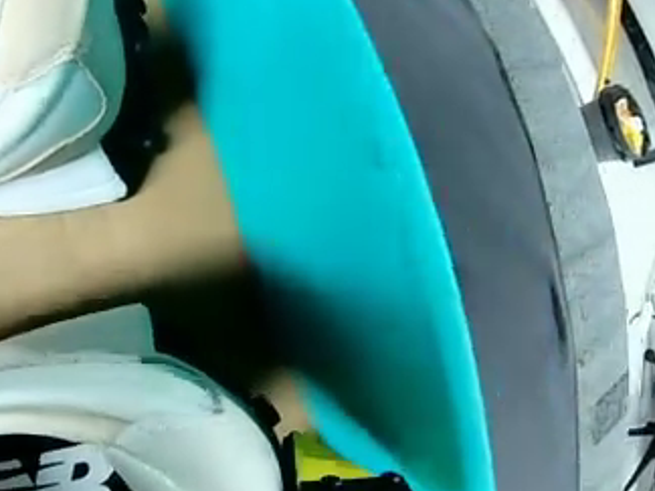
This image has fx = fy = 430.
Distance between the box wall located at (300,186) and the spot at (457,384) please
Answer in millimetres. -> 67 mm
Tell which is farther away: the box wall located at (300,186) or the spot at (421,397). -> the box wall located at (300,186)
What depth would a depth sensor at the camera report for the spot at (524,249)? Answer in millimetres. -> 266 mm
